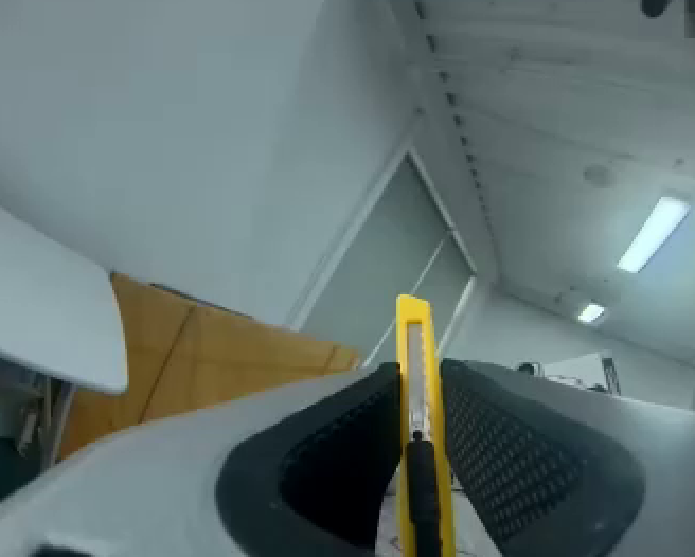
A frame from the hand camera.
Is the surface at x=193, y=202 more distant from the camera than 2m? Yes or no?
No
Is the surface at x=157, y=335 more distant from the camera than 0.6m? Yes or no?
Yes
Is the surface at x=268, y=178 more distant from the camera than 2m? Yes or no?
No
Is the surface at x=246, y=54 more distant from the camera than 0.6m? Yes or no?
Yes
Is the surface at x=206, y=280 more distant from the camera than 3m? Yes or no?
No
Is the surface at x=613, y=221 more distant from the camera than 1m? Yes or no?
Yes
